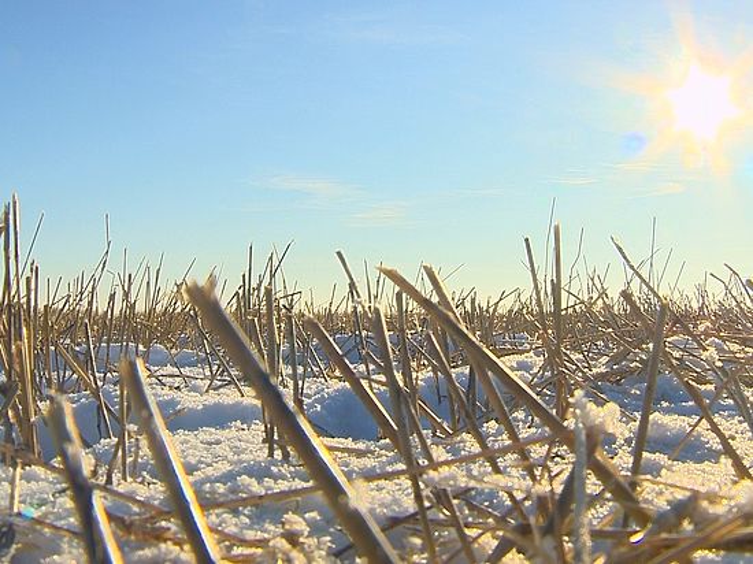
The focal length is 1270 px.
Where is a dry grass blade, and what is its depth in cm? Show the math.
Pixel: (649, 390)
Edge pixels: (634, 475), (664, 303)
Size in pixels = sqrt((664 - 634)^2 + (475 - 303)^2) = 175 px
Physical size: about 10.4 cm
Depth = focal length * physical size / size in pixels = 1270 * 10.4 / 175 = 75.5 cm
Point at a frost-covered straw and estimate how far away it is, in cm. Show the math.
Pixel: (525, 396)
Edge pixels: (379, 267), (648, 516)
Size in pixels = sqrt((648 - 379)^2 + (516 - 267)^2) = 367 px
Physical size: about 19.6 cm
Depth = focal length * physical size / size in pixels = 1270 * 19.6 / 367 = 67.8 cm
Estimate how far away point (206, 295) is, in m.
0.561
